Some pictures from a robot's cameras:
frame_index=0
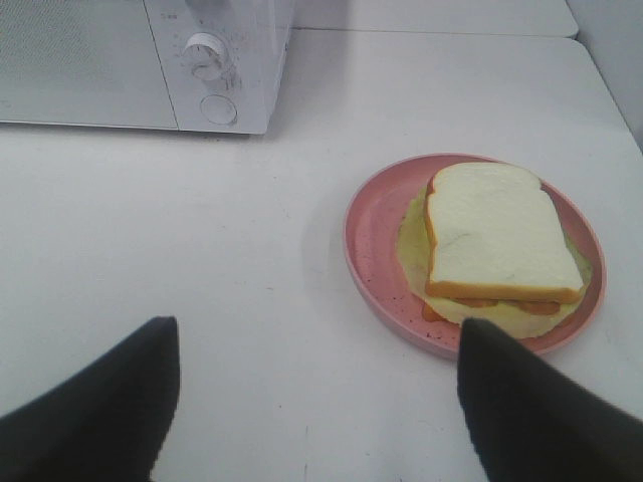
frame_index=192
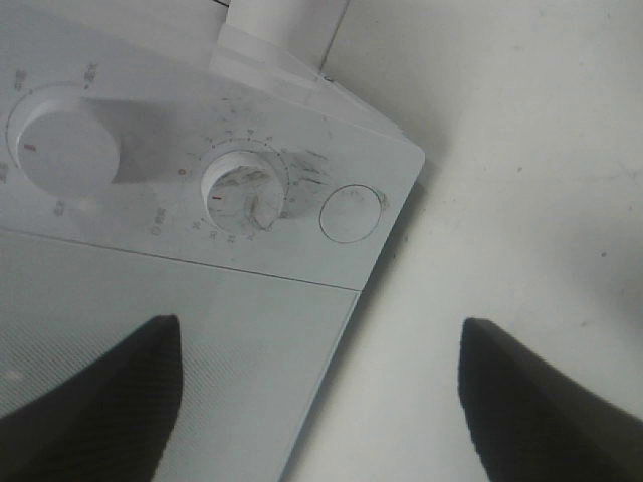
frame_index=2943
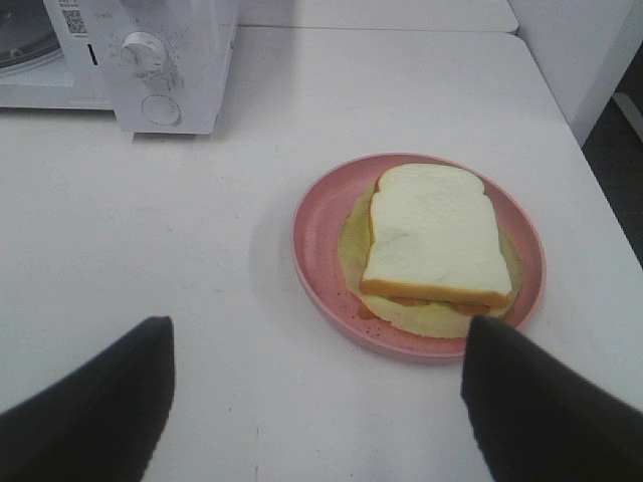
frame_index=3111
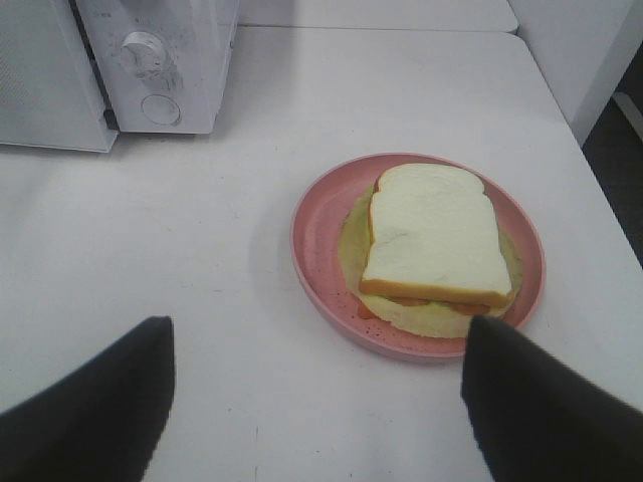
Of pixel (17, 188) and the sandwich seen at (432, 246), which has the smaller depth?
the sandwich seen at (432, 246)
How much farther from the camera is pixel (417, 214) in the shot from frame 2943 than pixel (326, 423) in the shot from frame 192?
6.8 centimetres
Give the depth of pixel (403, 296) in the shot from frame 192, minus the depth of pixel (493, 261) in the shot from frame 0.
-8.0 centimetres
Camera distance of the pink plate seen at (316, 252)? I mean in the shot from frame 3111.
~43.3 centimetres
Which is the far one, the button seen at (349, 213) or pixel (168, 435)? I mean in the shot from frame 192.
the button seen at (349, 213)
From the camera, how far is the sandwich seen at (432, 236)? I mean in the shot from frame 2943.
~39.2 centimetres
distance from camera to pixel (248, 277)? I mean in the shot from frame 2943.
~42.3 centimetres
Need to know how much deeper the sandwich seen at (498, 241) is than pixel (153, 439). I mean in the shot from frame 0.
~28.3 centimetres
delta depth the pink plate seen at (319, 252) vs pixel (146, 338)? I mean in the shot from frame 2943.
~33.4 centimetres
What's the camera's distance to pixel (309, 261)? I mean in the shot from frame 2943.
~42.7 centimetres
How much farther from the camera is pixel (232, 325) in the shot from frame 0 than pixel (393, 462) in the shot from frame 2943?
6.4 centimetres
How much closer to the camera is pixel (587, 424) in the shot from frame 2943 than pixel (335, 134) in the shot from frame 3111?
47.3 centimetres
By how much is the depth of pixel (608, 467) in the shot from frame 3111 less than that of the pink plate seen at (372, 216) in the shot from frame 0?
39.0 centimetres
